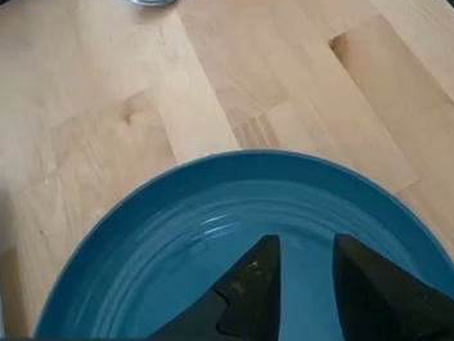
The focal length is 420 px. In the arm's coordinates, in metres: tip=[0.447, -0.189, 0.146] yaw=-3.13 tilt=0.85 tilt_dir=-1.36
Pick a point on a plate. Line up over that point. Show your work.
Plate: at (165, 229)
Going straight down, the gripper lands at: (347, 335)
Offset right in the picture ≈ -0.112 m
Offset up in the picture ≈ 0.069 m
Picture right, in the arm's axes = (cos(yaw), sin(yaw)) = (cos(-3.13), sin(-3.13)) = (-1.000, -0.012)
Picture up, in the arm's axes = (-sin(yaw), cos(yaw)) = (0.012, -1.000)
Move = offset right · picture right + offset up · picture up = -0.112 · (-1.000, -0.012) + 0.069 · (0.012, -1.000) = (0.113, -0.068) m
New position = tip + move = (0.447, -0.189) + (0.113, -0.068) = (0.560, -0.257) m
Distance to move = √(0.113² + (-0.068)²) = 0.132 m
Lined up already (within 0.02 m)? 0.132 ≥ 0.02, so no
